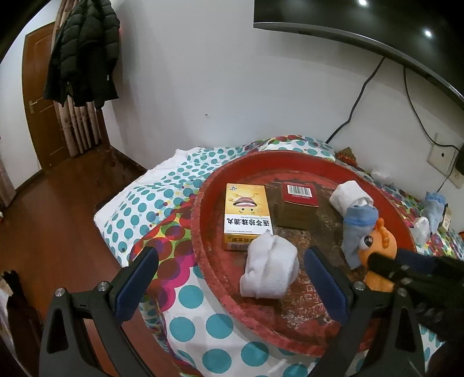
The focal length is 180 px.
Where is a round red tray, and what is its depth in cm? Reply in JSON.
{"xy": [297, 324], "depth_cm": 12.8}
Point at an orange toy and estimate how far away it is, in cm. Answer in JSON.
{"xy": [380, 241], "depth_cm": 12.6}
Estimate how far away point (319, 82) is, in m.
0.35
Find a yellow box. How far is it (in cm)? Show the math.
Pixel: (247, 217)
Opposite edges: (224, 216), (270, 218)
Size in the image = sqrt((270 - 224)**2 + (218 - 216)**2) = 46 px
Physical size ~ 5.0 cm
Depth = focal length * physical size / size in the image = 180 * 5.0 / 46 = 19.6 cm
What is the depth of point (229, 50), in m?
0.43
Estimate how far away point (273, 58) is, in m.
0.38
